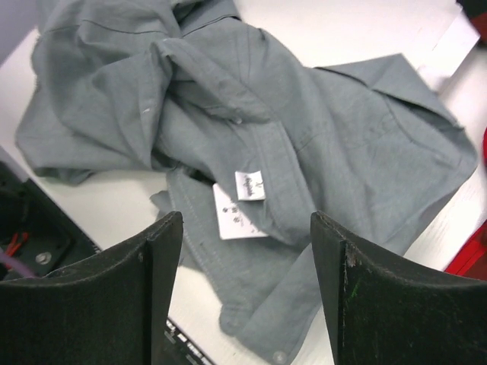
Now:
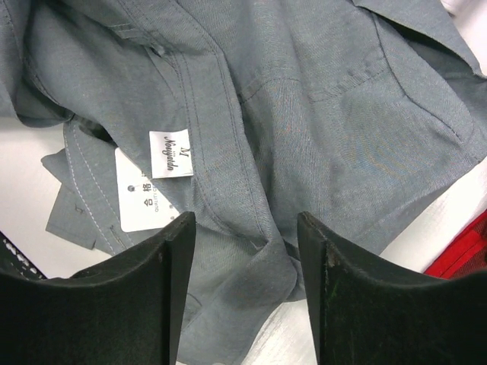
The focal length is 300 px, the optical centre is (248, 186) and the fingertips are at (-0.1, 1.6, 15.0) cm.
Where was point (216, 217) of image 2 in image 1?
[281, 227]
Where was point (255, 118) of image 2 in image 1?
[307, 161]
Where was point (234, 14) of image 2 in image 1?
[288, 96]
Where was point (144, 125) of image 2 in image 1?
[231, 167]
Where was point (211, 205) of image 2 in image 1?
[277, 218]
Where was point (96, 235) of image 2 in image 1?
[188, 251]
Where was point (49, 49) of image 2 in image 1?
[171, 122]
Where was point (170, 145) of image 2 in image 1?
[248, 181]
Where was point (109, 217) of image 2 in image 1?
[200, 236]
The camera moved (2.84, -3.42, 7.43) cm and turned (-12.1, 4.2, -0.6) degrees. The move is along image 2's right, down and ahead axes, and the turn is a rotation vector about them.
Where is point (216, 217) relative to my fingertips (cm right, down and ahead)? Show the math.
Same point in image 1: (281, 227)
Lens distortion: small
Without the rotation = (281, 227) rotated by (12.1, -4.2, 0.6) degrees = (259, 163)
Disparity in y = 163 - 217 = -54 px
Pixels from centre = 163 - 186 = -23 px
Depth = (focal length * move down - pixels from centre * move ahead) / disparity = (300 * (-3.42) - (-23) * 7.43) / (-54) = (-1026 - (-170.89)) / (-54) = -855.11 / (-54) = 15.8 cm
Right of the camera = (x - centre x) * depth / focal length = (216 - 248) * 15.8 / 300 = -1.7 cm
Down from the camera = (y - centre y) * depth / focal length = (217 - 186) * 15.8 / 300 = 1.6 cm
Offset = (right, down, depth) - fingertips = (-1.7, 1.6, 15.8) - (-0.1, 1.6, 15.0) = (-1.6, 0.0, 0.8) cm
Between the fingers? maybe
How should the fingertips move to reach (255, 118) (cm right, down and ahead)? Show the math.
Same point in image 1: (307, 161)
Lens distortion: small
Without the rotation = (307, 161) rotated by (12.1, -4.2, 0.6) degrees = (287, 96)
Disparity in x = 287 - 255 = 32 px
Pixels from centre = 287 - 248 = 39 px
Depth = (focal length * move right - pixels from centre * move ahead) / disparity = (300 * 2.84 - 39 * 7.43) / 32 = (852 - 289.77) / 32 = 562.23 / 32 = 17.6 cm
Right of the camera = (x - centre x) * depth / focal length = (255 - 248) * 17.6 / 300 = 0.4 cm
Down from the camera = (y - centre y) * depth / focal length = (118 - 186) * 17.6 / 300 = -4.0 cm
Offset = (right, down, depth) - fingertips = (0.4, -4.0, 17.6) - (-0.1, 1.6, 15.0) = (0.5, -5.6, 2.6) cm
Between the fingers? no
